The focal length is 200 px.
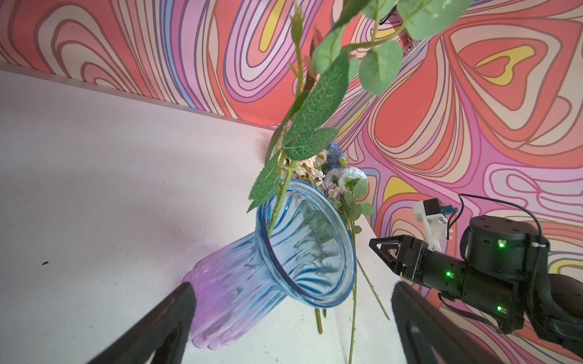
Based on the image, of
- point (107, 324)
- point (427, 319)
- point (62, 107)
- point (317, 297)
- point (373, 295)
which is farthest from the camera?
point (373, 295)

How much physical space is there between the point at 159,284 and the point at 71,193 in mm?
157

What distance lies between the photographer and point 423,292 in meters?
0.666

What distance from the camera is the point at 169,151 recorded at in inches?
15.02

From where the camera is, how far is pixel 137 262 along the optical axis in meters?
0.263

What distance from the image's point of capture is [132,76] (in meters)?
0.402

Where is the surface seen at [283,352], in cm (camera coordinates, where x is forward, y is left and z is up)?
(31.4, 1.6, -25.1)

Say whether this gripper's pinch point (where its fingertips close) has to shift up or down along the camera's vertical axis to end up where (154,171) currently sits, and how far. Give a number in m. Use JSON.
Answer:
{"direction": "up", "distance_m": 0.062}

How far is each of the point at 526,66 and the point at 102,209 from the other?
3.026ft

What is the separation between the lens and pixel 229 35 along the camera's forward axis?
1.400ft

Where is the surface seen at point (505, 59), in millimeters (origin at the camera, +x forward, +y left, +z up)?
(535, -559, 293)

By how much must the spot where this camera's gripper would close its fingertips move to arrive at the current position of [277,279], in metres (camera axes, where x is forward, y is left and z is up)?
(0.038, 0.009, -0.011)

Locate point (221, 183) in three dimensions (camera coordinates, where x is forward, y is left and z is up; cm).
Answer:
(41.7, 14.7, -0.9)

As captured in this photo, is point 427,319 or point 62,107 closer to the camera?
point 427,319

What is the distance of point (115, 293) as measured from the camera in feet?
0.774

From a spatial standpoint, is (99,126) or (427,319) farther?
(99,126)

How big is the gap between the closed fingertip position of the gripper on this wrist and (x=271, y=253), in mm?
43

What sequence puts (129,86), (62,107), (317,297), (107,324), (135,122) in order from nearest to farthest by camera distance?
(317,297), (107,324), (62,107), (135,122), (129,86)

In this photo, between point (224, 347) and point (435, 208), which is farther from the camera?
point (435, 208)

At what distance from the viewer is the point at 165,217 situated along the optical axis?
31.5 cm

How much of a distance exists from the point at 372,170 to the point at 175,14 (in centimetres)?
70.9

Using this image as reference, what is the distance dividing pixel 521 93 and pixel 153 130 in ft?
2.824

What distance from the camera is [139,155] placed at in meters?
0.342

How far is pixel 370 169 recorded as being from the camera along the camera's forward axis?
787mm

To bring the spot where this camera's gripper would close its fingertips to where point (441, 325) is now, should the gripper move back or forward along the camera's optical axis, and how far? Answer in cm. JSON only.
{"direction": "back", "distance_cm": 2.8}

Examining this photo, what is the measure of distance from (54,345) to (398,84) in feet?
3.009
